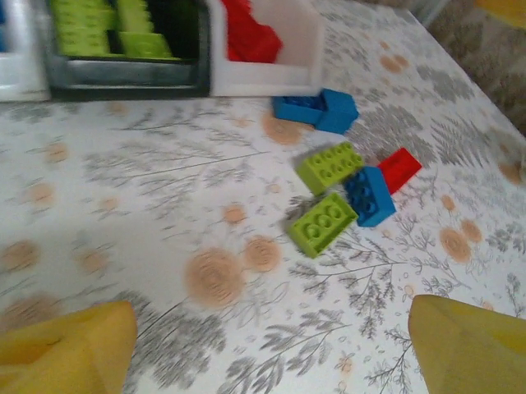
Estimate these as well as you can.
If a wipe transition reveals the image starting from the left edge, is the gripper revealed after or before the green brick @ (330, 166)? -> Before
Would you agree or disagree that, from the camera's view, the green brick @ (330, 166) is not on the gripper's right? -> Disagree
